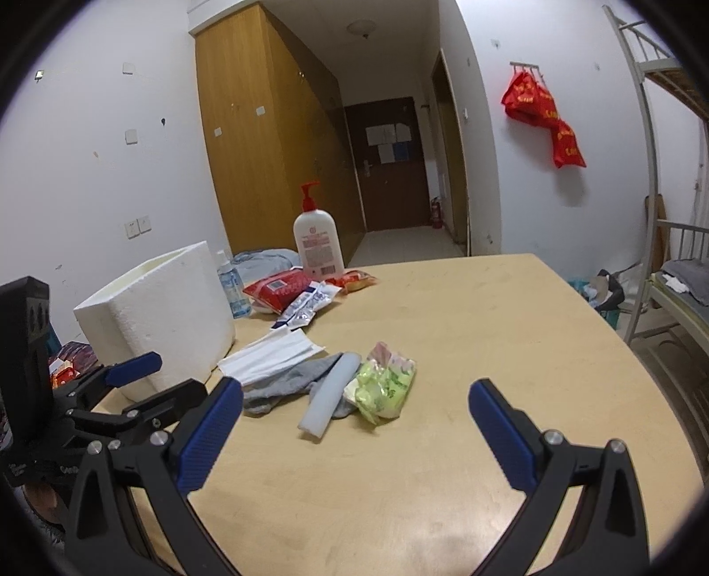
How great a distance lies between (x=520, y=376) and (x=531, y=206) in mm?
1518

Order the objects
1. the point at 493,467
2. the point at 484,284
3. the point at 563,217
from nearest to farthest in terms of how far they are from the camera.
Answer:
the point at 493,467 → the point at 484,284 → the point at 563,217

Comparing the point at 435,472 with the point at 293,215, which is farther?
the point at 293,215

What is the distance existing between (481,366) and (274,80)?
2.039 meters

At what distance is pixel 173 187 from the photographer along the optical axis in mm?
1275

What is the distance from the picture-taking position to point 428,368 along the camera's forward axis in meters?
0.276

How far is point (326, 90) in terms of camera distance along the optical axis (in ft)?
8.319

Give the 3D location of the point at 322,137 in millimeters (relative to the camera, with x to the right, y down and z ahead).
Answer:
(-329, -1627, 2324)

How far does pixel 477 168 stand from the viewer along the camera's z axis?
1655 mm

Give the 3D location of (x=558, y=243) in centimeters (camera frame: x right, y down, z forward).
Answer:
(129.6, -36.7, 135.0)

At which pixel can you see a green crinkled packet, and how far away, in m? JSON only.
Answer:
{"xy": [385, 385], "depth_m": 0.228}

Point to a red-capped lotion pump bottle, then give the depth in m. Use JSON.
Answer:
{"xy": [317, 239], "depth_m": 0.494}

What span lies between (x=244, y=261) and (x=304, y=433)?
1771mm

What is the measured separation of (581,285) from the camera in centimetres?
134.4

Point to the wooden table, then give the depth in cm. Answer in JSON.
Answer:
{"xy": [487, 332], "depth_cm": 30.7}

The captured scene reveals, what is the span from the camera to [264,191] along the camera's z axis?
5.398 feet

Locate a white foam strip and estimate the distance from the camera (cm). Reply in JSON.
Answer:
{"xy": [330, 396], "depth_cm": 24.0}

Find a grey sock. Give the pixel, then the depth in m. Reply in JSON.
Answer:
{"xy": [288, 380], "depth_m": 0.283}

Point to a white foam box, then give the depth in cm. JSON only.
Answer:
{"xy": [163, 310], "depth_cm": 25.5}

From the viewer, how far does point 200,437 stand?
69 mm

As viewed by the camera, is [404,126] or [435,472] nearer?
[435,472]

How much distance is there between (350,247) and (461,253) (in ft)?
4.124

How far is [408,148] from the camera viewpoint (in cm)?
352.3
